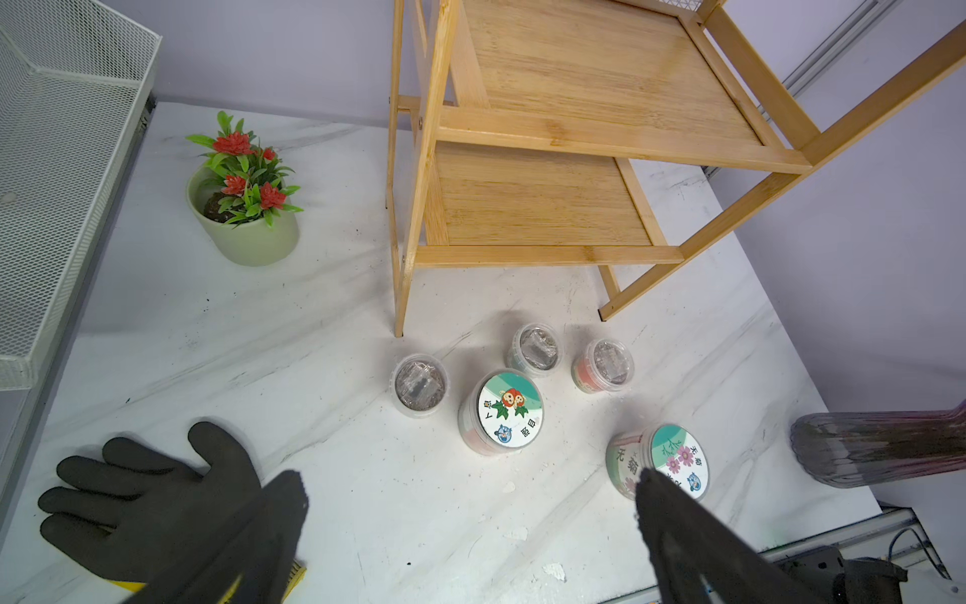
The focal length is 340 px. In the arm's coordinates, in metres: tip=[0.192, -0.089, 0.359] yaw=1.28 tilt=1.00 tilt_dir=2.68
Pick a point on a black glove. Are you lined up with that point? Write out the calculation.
Black glove: at (152, 497)
Going straight down, the gripper lands at: (398, 498)
Offset right in the image ≈ -0.228 m
Offset up in the image ≈ 0.002 m
Image right, in the arm's axes = (cos(yaw), sin(yaw)) = (cos(1.28), sin(1.28)) = (0.287, 0.958)
Image up, in the arm's axes = (-sin(yaw), cos(yaw)) = (-0.958, 0.287)
Move = offset right · image right + offset up · image up = -0.228 · (0.287, 0.958) + 0.002 · (-0.958, 0.287) = (-0.067, -0.218) m
Target = tip + move = (0.192, -0.089) + (-0.067, -0.218) = (0.125, -0.307) m
Length of the move = √((-0.067)² + (-0.218)²) = 0.228 m
Lined up (within 0.02 m)? 0.228 ≥ 0.02, so no
